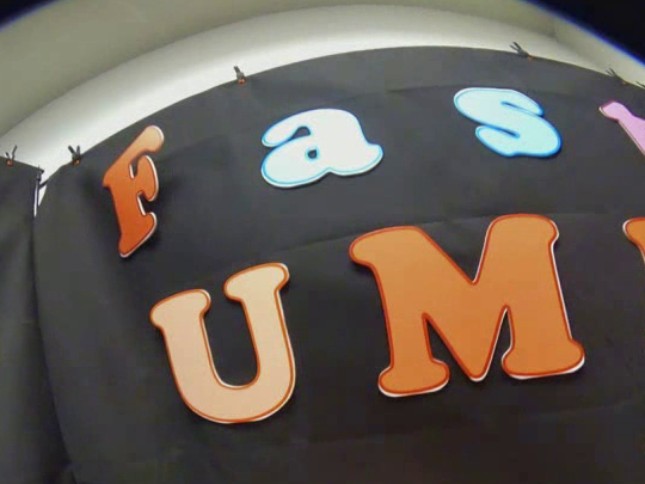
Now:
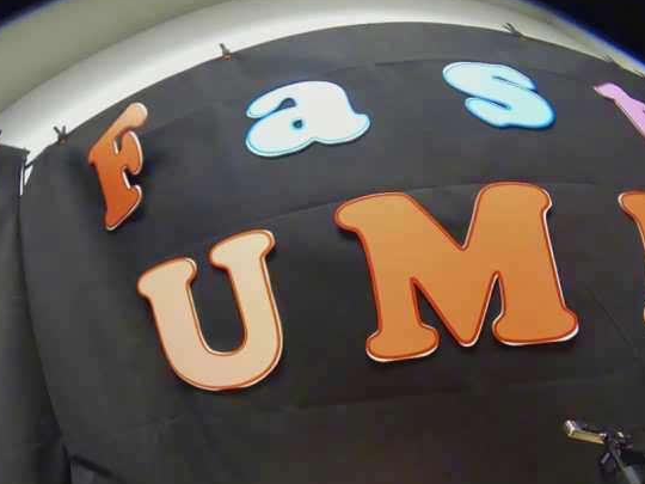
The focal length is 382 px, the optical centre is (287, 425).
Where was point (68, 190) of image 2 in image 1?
[82, 213]
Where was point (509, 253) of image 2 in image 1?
[518, 287]
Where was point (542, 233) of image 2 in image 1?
[550, 265]
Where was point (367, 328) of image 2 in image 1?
[379, 363]
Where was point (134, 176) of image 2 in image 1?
[149, 202]
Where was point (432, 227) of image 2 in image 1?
[444, 261]
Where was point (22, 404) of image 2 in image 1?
[31, 429]
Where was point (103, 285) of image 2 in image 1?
[116, 312]
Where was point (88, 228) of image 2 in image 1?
[102, 254]
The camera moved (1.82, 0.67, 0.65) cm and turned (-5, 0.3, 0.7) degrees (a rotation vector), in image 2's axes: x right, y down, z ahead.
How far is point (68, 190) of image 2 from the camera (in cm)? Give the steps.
Match in image 1: (82, 213)
Lens distortion: too large to triangulate
Estimated depth ≈ 71.0 cm
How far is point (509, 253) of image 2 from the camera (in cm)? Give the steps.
Match in image 1: (518, 287)
Lens distortion: too large to triangulate
Estimated depth ≈ 49.4 cm
